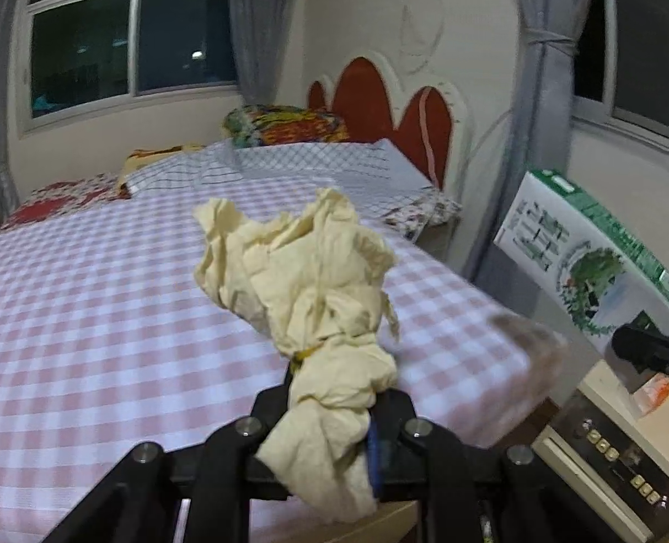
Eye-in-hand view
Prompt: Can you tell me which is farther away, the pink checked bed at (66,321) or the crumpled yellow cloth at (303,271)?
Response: The pink checked bed

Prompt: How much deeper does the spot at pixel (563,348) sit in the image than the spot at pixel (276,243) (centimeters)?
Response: 11.9 centimeters

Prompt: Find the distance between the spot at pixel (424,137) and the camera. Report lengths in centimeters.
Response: 122.9 centimeters

